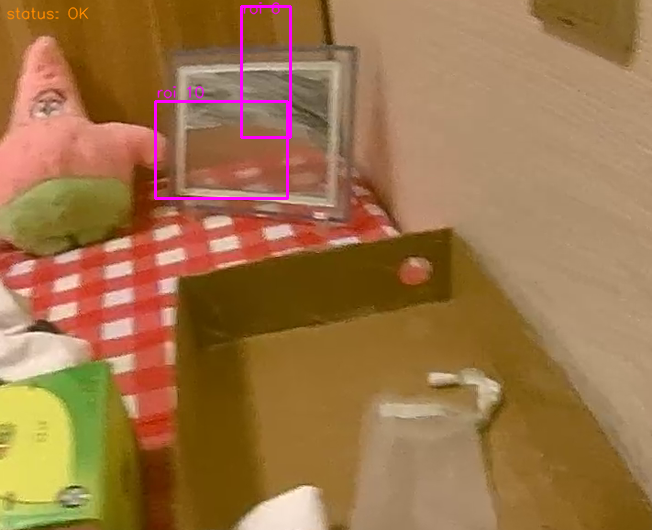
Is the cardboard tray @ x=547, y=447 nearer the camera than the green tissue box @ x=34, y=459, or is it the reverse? The green tissue box is the nearer one.
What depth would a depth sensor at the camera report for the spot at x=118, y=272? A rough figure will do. Close to 0.66 m.
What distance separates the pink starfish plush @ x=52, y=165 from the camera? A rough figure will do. The pink starfish plush @ x=52, y=165 sits about 0.66 m away.
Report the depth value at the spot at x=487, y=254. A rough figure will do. The depth is 0.47 m.
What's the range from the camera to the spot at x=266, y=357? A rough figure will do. 0.51 m from the camera.
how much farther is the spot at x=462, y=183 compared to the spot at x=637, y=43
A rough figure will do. Around 0.25 m deeper.
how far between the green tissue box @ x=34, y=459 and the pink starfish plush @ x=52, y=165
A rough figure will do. I get 0.43 m.
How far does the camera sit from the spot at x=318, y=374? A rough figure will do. Maybe 0.48 m.
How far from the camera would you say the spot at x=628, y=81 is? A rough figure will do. It's 0.27 m away.
